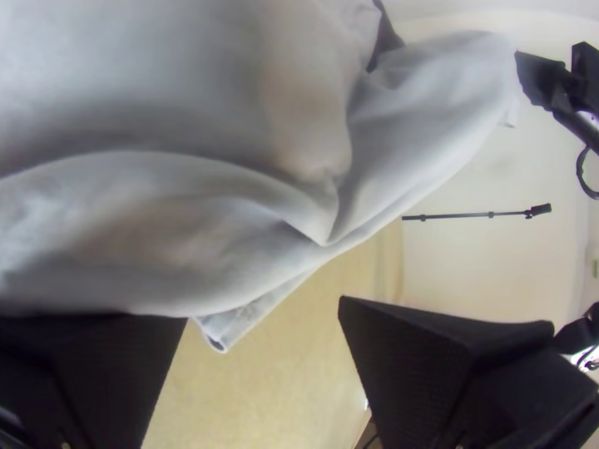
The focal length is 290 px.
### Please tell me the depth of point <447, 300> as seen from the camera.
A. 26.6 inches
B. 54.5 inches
B

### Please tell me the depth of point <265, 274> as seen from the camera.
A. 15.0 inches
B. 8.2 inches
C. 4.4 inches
C

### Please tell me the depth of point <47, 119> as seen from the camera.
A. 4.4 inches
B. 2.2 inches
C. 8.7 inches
B

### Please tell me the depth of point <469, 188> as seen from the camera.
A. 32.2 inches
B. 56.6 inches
B

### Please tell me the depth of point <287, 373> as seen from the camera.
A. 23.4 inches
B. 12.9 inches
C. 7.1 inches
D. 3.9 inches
C

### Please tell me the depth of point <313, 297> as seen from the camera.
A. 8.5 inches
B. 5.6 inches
A

